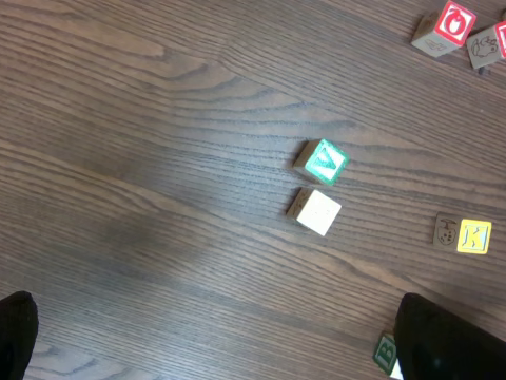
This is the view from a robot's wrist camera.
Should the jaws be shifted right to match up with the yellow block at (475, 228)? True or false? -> true
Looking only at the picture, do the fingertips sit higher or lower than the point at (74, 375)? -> The fingertips are higher in the picture.
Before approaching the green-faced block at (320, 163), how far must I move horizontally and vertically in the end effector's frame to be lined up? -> It's 92 millimeters to the right and 33 millimeters down in the gripper's frame.
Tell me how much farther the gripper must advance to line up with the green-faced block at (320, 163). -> 196 millimeters or so.
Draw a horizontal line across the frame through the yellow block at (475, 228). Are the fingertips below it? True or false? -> True.
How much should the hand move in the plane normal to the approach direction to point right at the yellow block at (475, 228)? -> To line the gripper up with the yellow block at (475, 228) in its own frame, it should move 237 millimeters to the right and 91 millimeters down.
